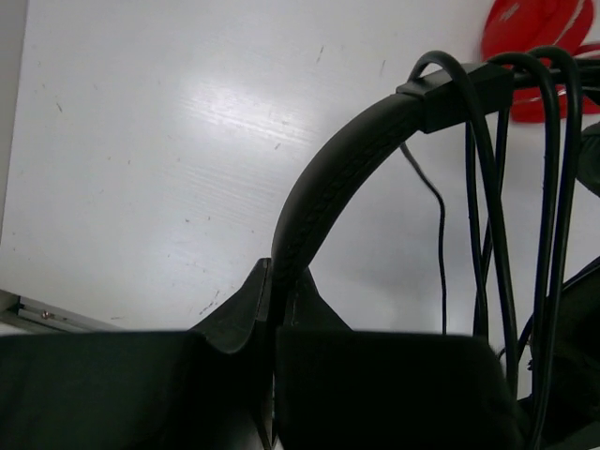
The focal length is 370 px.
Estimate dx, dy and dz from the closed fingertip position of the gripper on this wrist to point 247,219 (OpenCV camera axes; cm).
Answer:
(-5.3, -2.6, 26.7)

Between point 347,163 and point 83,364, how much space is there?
0.090 m

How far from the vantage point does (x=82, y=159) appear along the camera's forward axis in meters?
0.411

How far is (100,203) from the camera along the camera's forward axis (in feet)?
1.383

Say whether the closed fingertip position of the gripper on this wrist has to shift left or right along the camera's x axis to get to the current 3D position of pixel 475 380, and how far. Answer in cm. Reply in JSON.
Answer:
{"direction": "right", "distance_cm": 2.1}

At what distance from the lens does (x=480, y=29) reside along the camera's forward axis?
0.359 meters

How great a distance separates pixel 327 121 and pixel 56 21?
0.300m

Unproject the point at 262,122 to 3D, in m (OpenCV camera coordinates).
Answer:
(-0.040, -0.113, 0.391)

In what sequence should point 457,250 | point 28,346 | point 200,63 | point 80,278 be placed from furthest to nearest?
1. point 80,278
2. point 457,250
3. point 200,63
4. point 28,346

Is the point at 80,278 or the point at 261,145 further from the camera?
the point at 80,278

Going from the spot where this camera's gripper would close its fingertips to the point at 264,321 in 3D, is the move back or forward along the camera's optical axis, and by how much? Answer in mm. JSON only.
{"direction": "back", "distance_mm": 62}

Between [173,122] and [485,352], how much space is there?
41.3 cm

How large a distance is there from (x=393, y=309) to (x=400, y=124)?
0.355m

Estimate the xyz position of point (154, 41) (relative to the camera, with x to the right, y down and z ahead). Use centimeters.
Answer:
(-15.1, -19.4, 37.8)

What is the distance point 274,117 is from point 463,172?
0.210 m

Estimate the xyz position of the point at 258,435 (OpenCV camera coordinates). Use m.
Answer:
(-0.009, 0.045, 0.080)

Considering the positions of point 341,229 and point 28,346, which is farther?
point 341,229

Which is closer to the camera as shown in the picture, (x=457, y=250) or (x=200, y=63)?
(x=200, y=63)

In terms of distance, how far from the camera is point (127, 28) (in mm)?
377

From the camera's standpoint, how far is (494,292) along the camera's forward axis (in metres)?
0.409

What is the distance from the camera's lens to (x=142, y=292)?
0.445 metres

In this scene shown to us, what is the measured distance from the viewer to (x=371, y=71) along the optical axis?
1.227 feet

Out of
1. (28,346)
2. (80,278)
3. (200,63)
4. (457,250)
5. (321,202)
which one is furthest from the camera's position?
(80,278)

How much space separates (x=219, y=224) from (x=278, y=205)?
0.071m

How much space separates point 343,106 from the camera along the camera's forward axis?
1.257ft

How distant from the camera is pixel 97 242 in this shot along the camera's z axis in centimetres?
43.3

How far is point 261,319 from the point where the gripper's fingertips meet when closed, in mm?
62
